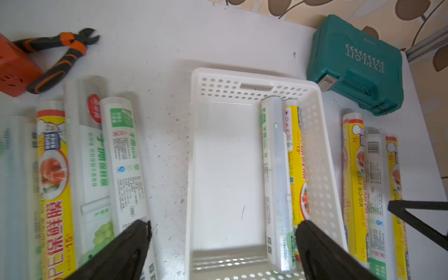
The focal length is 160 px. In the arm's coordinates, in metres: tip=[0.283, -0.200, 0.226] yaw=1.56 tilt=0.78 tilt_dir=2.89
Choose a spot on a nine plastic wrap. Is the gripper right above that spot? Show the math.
Nine plastic wrap: at (276, 169)
Going straight down, the gripper lands at: (197, 201)
Error right in the picture: about 0.142 m
Error up in the picture: about 0.054 m
Picture right, in the arm's axes = (cos(yaw), sin(yaw)) = (cos(1.56), sin(1.56)) = (0.011, 1.000)
Picture up, in the arm's axes = (-sin(yaw), cos(yaw)) = (-1.000, 0.011)
Move = error right * picture right + error up * picture up = 0.142 * (0.011, 1.000) + 0.054 * (-1.000, 0.011) = (-0.052, 0.143) m
Target = tip + move = (0.283, -0.200) + (-0.052, 0.143) = (0.231, -0.057) m
Length of the move = sqrt((-0.052)^2 + 0.143^2) = 0.152 m
Lined up (within 0.02 m)? 0.152 >= 0.02, so no
